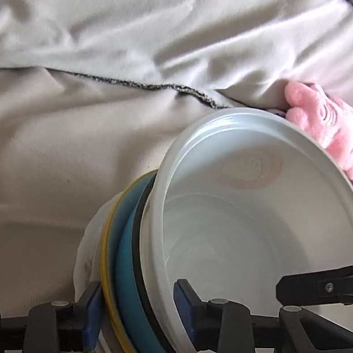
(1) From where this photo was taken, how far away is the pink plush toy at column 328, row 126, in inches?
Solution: 21.7 in
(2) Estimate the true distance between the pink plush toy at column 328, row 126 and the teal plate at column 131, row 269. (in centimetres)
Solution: 54.2 cm
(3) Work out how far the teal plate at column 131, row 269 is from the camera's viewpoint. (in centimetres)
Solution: 11.0 cm
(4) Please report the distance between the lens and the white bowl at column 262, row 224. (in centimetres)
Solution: 19.0 cm
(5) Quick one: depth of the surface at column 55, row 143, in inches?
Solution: 11.5 in
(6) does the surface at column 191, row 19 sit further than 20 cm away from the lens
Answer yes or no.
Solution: Yes
